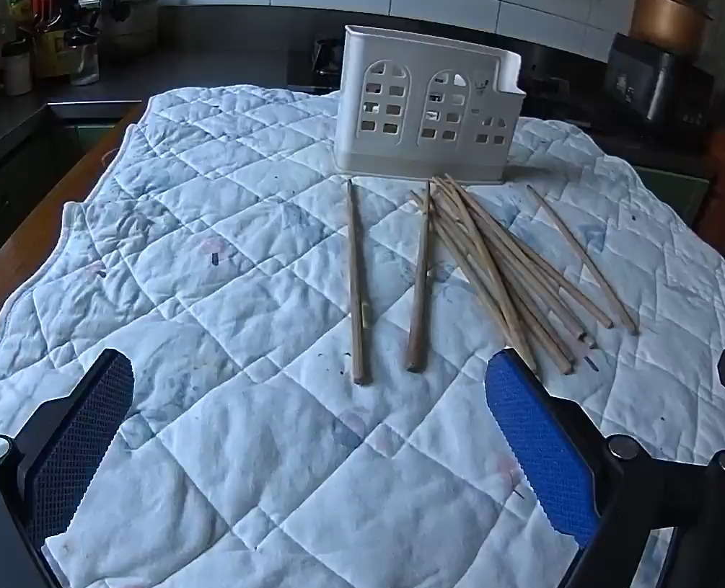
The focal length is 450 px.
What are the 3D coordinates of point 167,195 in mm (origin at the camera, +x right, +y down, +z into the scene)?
(-172, -85, 360)

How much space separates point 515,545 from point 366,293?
0.186 meters

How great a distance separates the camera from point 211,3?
941 millimetres

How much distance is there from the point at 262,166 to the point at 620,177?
19.82 inches

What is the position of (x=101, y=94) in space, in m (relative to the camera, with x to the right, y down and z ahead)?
(-0.466, -0.349, 0.638)

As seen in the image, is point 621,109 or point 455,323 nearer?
point 455,323

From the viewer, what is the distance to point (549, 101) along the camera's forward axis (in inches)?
36.84

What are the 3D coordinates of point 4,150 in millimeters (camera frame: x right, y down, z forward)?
(-535, -199, 482)

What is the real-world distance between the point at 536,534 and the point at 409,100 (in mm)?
364

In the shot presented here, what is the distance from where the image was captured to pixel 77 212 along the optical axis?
0.968 feet

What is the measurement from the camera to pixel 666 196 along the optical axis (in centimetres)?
89.5

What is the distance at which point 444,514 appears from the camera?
0.187 meters

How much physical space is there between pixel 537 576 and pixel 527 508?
3.7 centimetres

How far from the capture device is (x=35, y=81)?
2.140 feet

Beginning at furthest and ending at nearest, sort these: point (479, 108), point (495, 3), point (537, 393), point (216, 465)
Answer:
point (495, 3)
point (479, 108)
point (216, 465)
point (537, 393)

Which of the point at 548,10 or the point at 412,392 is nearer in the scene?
the point at 412,392

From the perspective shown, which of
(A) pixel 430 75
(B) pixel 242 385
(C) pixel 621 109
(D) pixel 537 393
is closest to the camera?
(D) pixel 537 393

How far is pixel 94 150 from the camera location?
0.431 meters

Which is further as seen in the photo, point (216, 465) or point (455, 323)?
point (455, 323)

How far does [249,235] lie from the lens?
33.0cm

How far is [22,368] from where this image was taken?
19.9 centimetres

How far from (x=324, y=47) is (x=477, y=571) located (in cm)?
92.6

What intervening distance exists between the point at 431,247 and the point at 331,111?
0.330 meters
